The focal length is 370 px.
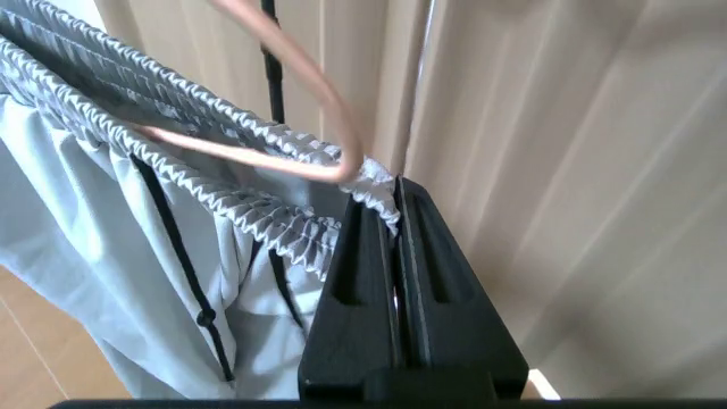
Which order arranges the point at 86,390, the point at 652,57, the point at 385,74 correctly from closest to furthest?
the point at 652,57
the point at 385,74
the point at 86,390

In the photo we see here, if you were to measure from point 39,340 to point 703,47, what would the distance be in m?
1.54

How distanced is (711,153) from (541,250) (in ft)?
0.99

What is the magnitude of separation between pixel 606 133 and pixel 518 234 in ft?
0.83

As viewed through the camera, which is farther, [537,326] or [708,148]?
[537,326]

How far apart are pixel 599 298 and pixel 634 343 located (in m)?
0.12

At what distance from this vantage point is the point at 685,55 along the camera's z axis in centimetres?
41.7

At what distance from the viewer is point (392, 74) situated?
2.107 ft

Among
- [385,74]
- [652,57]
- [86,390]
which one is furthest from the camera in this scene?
[86,390]

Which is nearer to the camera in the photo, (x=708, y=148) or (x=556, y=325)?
(x=708, y=148)

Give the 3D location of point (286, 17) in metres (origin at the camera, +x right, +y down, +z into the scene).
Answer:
(-0.138, -0.348, 0.673)

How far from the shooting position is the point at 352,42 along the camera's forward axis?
25.00 inches

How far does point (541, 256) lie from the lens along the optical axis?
2.327ft

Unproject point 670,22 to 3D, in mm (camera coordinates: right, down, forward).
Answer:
(345, -207, 407)

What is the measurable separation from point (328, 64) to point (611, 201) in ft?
1.74

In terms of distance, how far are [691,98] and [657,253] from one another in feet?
0.85

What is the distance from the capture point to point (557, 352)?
84.8cm

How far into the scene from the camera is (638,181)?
1.725 ft

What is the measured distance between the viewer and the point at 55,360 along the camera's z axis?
1002mm

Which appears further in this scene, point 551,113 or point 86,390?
point 86,390

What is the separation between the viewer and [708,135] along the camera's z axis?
17.62 inches

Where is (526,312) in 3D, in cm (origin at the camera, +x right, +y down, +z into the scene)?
(37.1, 23.8, 82.7)

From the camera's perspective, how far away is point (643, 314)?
2.169 ft
